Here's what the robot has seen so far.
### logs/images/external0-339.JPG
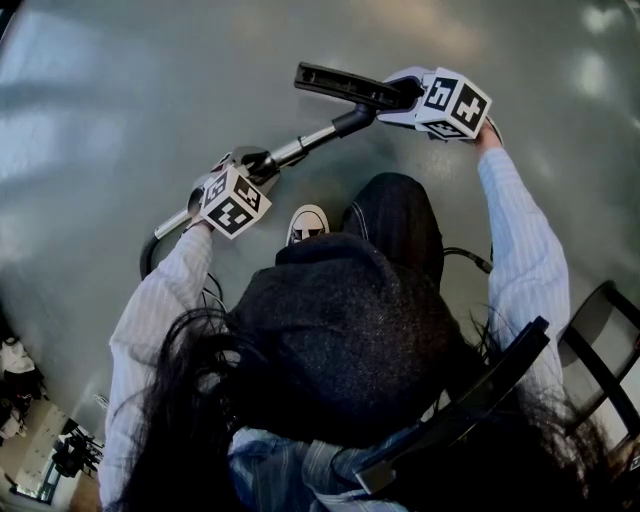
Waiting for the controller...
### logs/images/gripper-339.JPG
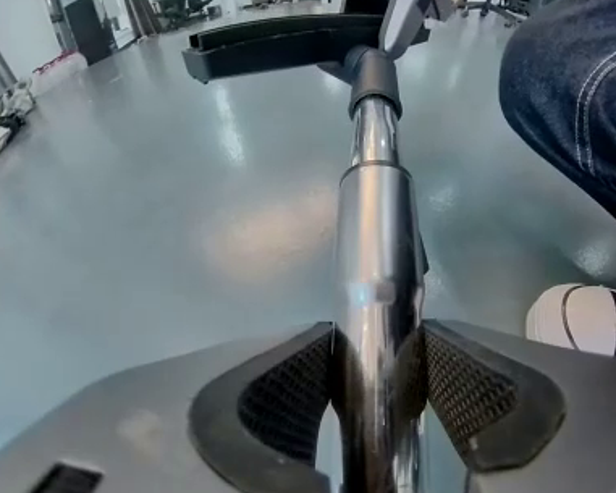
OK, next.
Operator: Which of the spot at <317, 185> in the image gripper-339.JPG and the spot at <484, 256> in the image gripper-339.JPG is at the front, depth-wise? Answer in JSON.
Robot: {"value": "spot at <484, 256> in the image gripper-339.JPG"}
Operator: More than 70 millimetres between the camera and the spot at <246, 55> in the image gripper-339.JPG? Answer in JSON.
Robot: {"value": true}
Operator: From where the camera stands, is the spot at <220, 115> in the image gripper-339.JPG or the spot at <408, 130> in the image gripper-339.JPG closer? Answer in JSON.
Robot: {"value": "spot at <408, 130> in the image gripper-339.JPG"}
